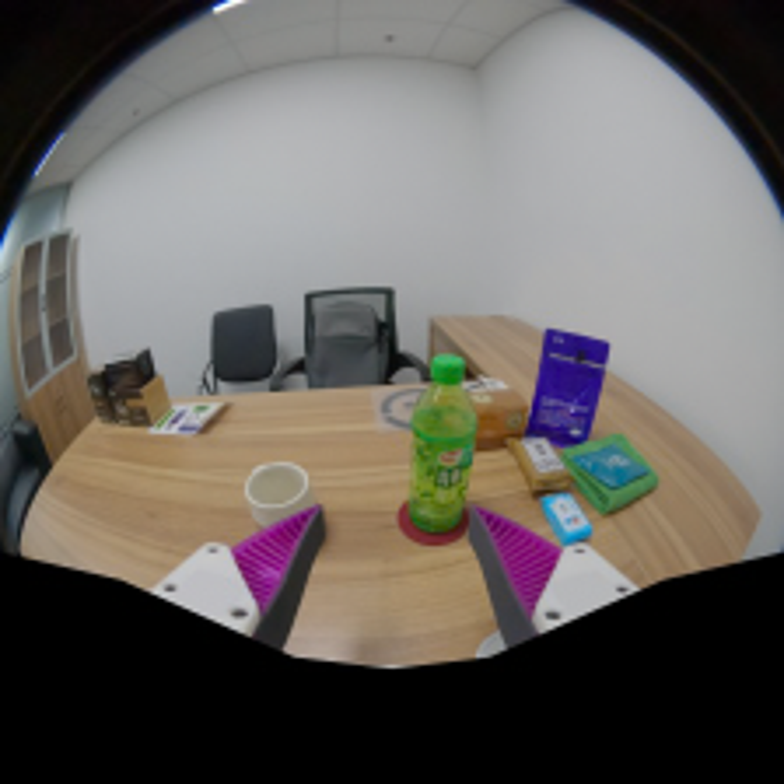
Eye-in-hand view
Prompt: For the wooden table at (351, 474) and the white cup, whose distance to the camera is larger?
Response: wooden table

Prompt: The red coaster — depth? Give it in millimeters. Just the number.
Response: 325

Prompt: When you look at this photo, can you tell me which of the two, the purple book or the teal box, is positioned farther away from the camera that took it?
Response: purple book

Prompt: the green plastic bottle, width
Give it in millimeters. Just the number.
Response: 58

